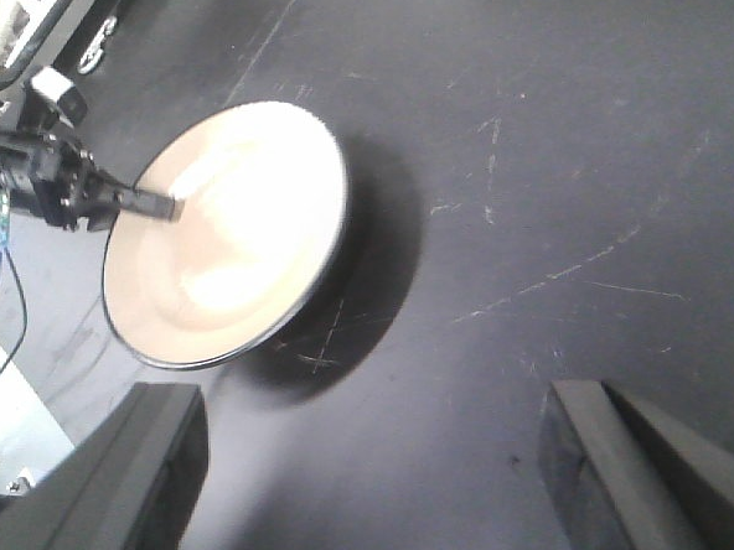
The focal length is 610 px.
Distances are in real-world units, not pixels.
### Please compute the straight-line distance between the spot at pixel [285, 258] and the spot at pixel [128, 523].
15 inches

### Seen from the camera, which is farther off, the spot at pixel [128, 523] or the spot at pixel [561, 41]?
the spot at pixel [561, 41]

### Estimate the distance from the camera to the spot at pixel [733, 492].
3 inches

